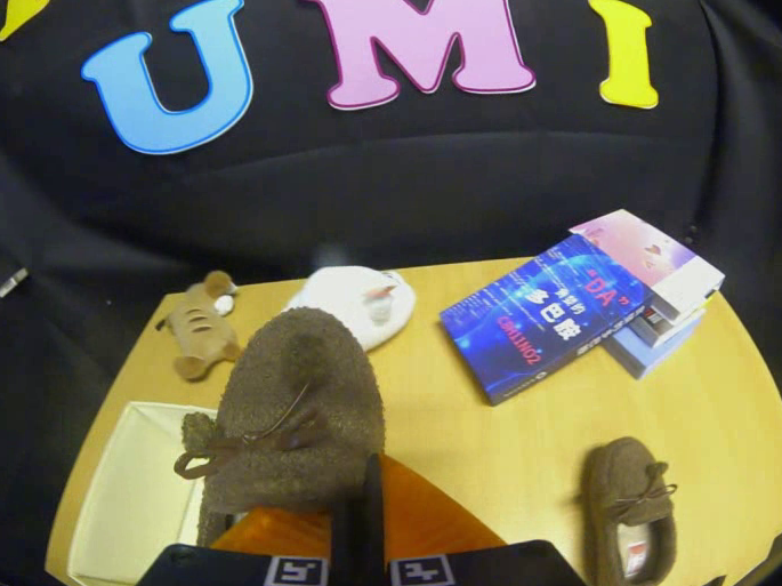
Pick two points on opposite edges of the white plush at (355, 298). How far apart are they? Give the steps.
Physical size ≈ 15.3 cm
Edges: (310, 276), (405, 323)
Size in the image = √((405 - 310)² + (323 - 276)²) = 106 px
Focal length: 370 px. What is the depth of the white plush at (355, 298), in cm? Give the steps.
Distance from the camera = focal length × physical size / size in the image = 370 × 15.3 / 106 = 53.4 cm
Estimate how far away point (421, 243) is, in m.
0.750
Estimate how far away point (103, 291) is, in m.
0.843
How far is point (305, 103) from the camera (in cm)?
53.6
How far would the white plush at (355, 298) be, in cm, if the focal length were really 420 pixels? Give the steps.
Distance from the camera = focal length × physical size / size in the image = 420 × 15.3 / 106 = 60.6 cm
